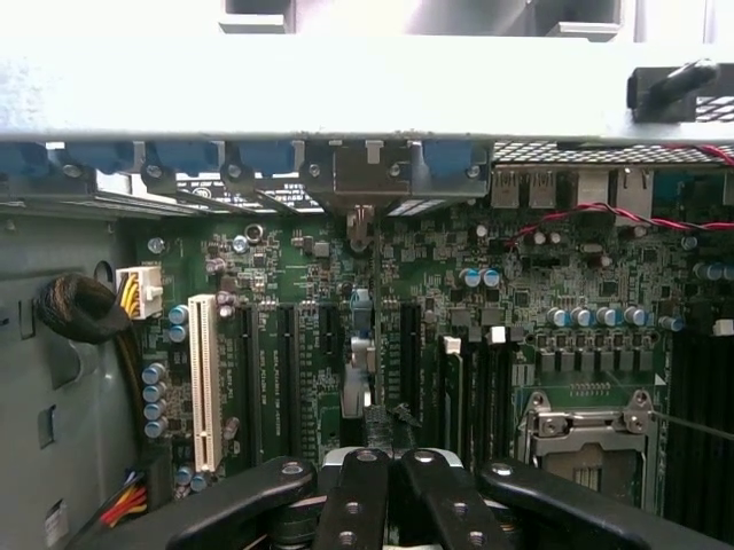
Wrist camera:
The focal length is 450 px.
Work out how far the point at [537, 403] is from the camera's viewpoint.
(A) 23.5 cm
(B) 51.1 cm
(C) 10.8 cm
(A)
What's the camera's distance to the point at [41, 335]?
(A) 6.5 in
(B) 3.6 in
(A)
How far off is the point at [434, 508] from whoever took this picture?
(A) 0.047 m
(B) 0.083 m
(B)
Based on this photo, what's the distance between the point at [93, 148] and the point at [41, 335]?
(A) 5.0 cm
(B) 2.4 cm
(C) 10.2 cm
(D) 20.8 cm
(C)
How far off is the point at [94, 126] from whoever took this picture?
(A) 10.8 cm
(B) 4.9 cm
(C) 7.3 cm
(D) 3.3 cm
(C)
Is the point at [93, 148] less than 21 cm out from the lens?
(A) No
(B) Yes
(B)
